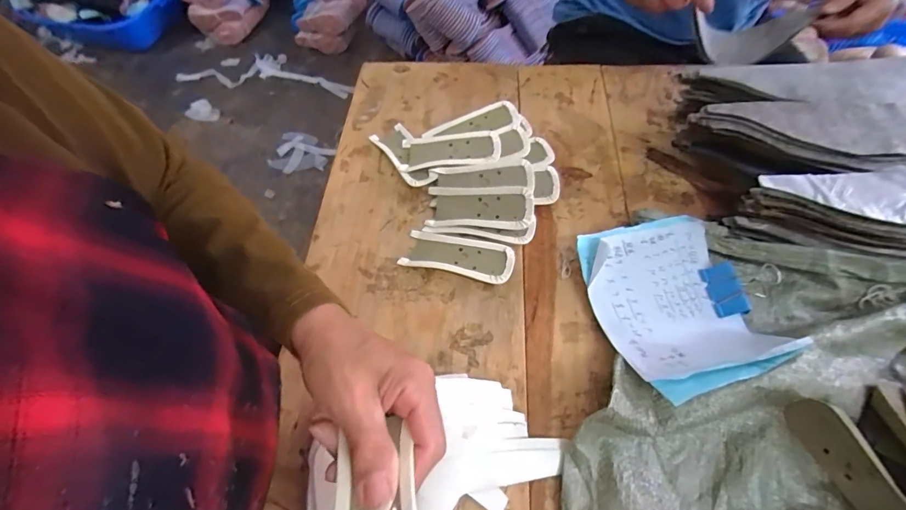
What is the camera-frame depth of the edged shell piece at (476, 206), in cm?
45.4
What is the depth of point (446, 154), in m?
0.480
